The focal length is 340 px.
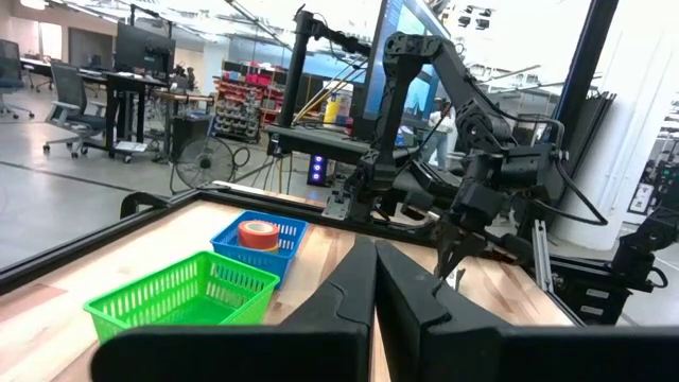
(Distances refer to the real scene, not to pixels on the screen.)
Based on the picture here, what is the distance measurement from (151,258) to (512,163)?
534 mm

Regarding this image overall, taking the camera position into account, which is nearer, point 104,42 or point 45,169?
point 45,169

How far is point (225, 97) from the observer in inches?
162.10

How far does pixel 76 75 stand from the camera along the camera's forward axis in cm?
325.6

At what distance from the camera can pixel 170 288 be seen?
0.379 m

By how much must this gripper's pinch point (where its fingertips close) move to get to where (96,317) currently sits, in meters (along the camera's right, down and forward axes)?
(-0.219, 0.085, 0.179)

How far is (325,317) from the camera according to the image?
0.199 ft

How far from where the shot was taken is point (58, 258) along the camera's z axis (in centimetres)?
43.7

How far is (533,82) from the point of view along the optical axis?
13.084 ft

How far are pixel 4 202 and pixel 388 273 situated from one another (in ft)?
9.855

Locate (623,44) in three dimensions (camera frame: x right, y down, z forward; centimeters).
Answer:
(266.6, -143.1, 322.8)

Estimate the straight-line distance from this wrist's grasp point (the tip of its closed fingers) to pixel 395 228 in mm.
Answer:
695

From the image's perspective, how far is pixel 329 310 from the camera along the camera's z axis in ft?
0.208

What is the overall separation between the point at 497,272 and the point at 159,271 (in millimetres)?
614

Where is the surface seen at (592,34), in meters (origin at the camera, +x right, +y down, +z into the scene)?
(0.427, -0.274, 0.580)

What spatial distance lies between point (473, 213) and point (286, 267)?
0.270m

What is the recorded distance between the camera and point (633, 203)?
338.6cm

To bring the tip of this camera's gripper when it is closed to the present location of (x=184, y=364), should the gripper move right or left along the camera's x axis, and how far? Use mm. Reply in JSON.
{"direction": "left", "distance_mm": 27}

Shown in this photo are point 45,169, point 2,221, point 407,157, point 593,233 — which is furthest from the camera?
point 593,233

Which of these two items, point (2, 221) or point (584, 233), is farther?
point (584, 233)

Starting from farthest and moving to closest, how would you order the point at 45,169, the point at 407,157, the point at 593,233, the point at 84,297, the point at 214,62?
the point at 214,62 > the point at 593,233 > the point at 45,169 > the point at 407,157 > the point at 84,297

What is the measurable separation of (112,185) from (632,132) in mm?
4618

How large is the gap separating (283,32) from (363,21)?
106.5 cm

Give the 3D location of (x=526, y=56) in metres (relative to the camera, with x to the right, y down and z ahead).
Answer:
(2.138, -1.601, 3.953)

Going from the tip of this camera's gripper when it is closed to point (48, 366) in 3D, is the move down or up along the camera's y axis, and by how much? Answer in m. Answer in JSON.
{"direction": "down", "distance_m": 0.133}

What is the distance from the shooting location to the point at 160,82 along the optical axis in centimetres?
332.6

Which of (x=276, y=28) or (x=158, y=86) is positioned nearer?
(x=158, y=86)
